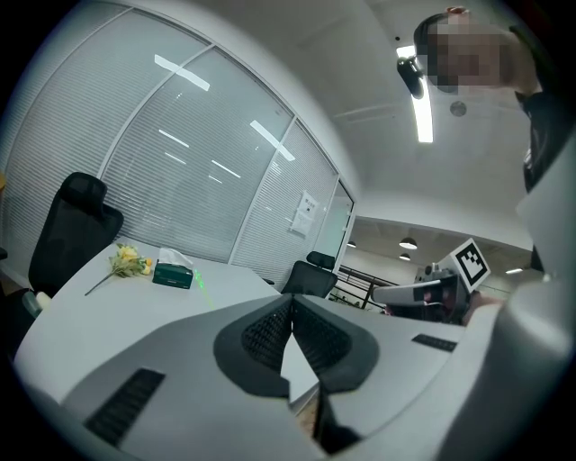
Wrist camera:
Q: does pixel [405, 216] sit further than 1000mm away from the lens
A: Yes.
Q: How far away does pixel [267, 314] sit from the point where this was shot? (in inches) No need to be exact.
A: Approx. 3in.
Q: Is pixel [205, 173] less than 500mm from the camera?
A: No.
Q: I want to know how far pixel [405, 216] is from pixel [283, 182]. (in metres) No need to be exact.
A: Approx. 2.35m.
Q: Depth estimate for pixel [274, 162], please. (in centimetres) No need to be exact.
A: Approx. 119cm.
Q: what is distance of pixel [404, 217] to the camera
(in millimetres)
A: Approx. 2084mm.
